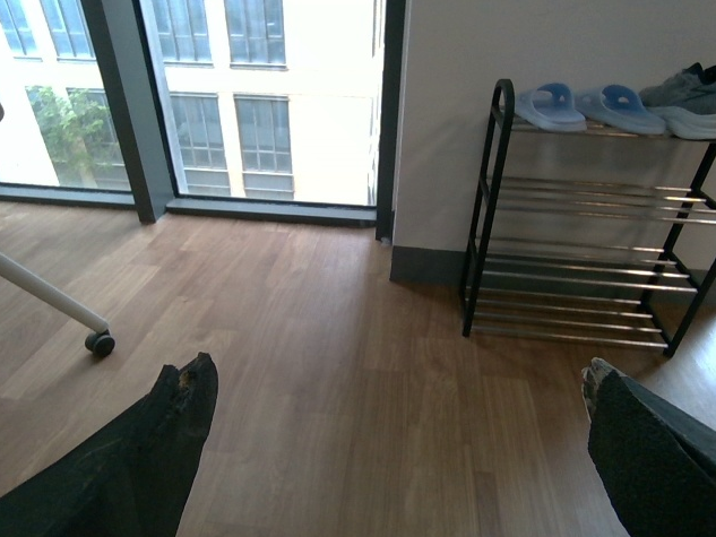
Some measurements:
From the camera's viewpoint, the closer of pixel x=15, y=494 and pixel x=384, y=192 is pixel x=15, y=494.
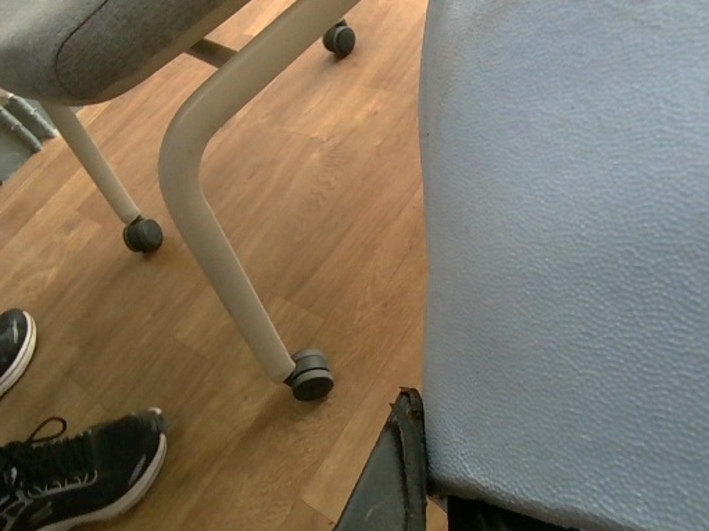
From the camera's viewpoint, the closer of pixel x=561, y=9 and pixel x=56, y=354 is pixel x=561, y=9.
